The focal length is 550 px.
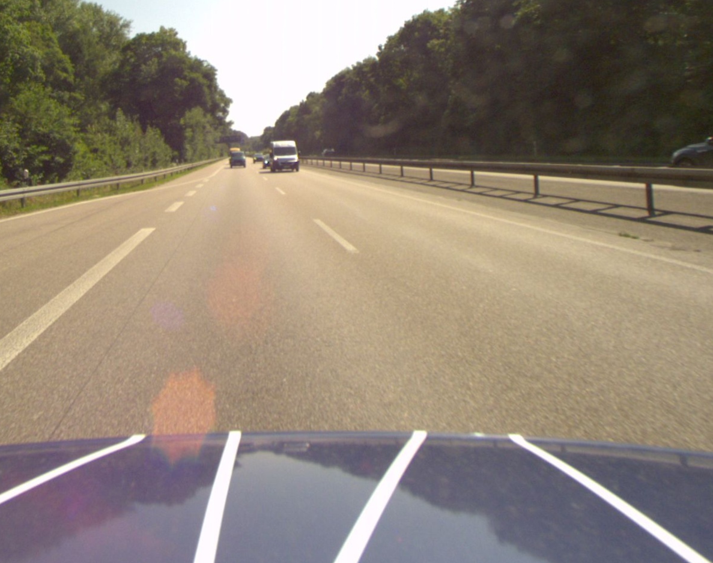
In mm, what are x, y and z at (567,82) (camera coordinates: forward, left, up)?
(42041, -15030, 14704)

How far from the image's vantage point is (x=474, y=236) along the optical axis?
35.1 ft

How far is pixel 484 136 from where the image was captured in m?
54.0

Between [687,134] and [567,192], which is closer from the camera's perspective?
[567,192]

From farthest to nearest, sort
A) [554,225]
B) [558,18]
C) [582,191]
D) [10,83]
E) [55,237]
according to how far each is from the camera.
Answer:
[10,83] > [558,18] > [582,191] > [554,225] > [55,237]

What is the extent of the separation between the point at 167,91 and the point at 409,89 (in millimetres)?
36678

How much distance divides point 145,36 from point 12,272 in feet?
193

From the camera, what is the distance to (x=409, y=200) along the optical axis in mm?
17712

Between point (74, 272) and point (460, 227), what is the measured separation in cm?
754

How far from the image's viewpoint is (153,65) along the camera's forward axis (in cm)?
5285

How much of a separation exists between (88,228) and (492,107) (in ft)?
155

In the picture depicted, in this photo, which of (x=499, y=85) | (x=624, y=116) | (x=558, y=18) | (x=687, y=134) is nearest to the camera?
(x=687, y=134)

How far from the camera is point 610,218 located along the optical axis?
12338 mm

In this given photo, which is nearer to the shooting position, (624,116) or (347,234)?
(347,234)

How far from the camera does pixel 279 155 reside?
4379 centimetres

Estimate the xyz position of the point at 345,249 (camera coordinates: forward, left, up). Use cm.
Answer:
(953, 26, 57)

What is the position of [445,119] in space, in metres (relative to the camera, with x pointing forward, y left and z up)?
(60.08, -9.21, 17.52)

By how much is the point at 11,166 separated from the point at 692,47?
35251 mm

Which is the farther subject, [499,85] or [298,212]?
[499,85]

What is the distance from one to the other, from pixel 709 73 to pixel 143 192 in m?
28.1

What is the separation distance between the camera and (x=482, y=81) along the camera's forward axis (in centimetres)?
5017

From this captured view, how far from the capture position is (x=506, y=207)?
594 inches

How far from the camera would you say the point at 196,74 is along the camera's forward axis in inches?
2135
